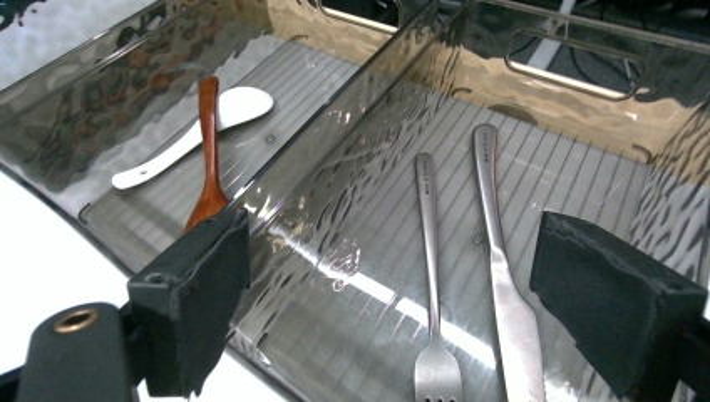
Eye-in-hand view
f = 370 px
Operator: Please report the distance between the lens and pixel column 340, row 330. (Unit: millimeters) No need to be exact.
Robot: 199 millimeters
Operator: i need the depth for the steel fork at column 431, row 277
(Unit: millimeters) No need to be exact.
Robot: 210 millimeters
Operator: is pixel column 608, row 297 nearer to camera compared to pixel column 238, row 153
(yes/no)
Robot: yes
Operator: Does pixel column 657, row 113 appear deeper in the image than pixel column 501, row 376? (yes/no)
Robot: yes
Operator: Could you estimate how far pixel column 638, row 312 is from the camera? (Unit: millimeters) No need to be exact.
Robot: 65 millimeters
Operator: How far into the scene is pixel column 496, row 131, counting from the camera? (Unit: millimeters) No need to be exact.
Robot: 269 millimeters
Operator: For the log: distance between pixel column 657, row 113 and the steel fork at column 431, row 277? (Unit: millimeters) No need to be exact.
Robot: 180 millimeters
